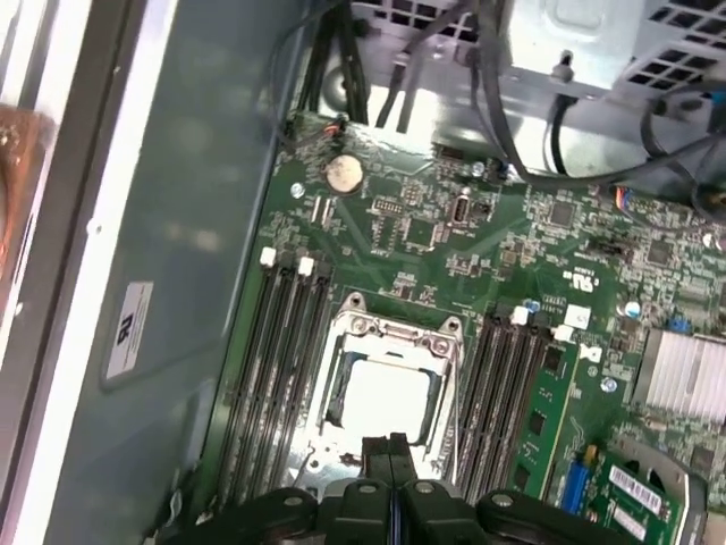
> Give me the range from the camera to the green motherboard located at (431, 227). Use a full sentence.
Relative to the camera, the green motherboard located at (431, 227) sits at a depth of 250 mm.
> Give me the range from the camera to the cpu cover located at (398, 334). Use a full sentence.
Relative to the camera, the cpu cover located at (398, 334) sits at a depth of 245 mm.
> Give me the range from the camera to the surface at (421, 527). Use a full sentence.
Relative to the camera, the surface at (421, 527) sits at a depth of 93 mm.
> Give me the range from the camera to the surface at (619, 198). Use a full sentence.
Relative to the camera, the surface at (619, 198) sits at a depth of 231 mm.
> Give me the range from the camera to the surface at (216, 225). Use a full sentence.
Relative to the camera, the surface at (216, 225) sits at a depth of 195 mm.
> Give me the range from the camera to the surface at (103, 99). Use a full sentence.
Relative to the camera, the surface at (103, 99) sits at a depth of 100 mm.
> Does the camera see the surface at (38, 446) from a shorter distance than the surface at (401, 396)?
yes
